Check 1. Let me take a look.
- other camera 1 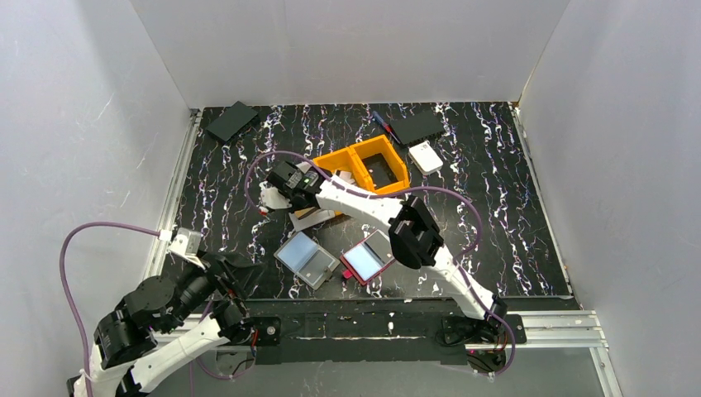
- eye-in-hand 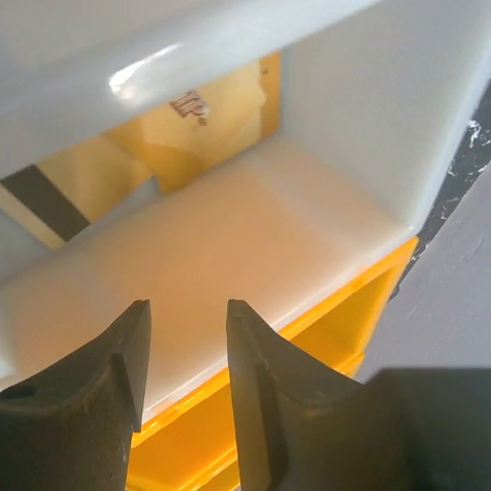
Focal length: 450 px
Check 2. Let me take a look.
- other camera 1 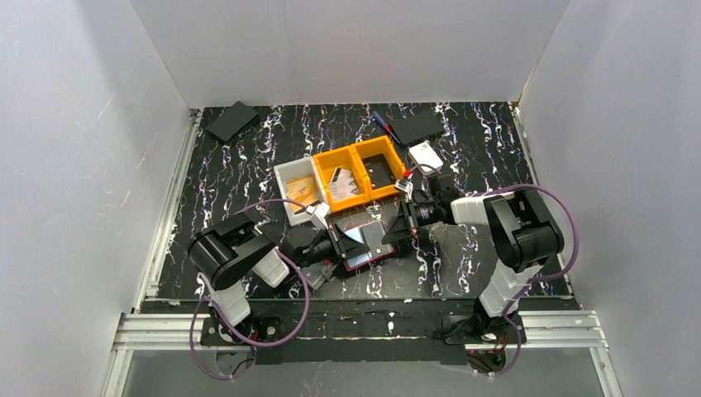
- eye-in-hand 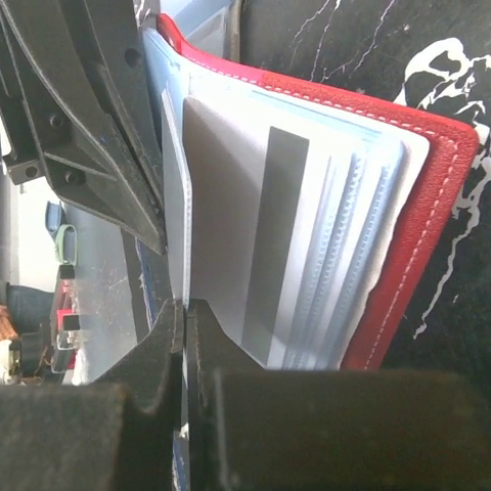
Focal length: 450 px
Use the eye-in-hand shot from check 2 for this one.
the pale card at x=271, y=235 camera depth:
134 mm
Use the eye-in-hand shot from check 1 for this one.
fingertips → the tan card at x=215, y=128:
76 mm
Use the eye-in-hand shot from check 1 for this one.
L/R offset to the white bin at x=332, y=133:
right: 58 mm
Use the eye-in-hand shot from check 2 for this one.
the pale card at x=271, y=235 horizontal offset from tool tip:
right: 25 mm
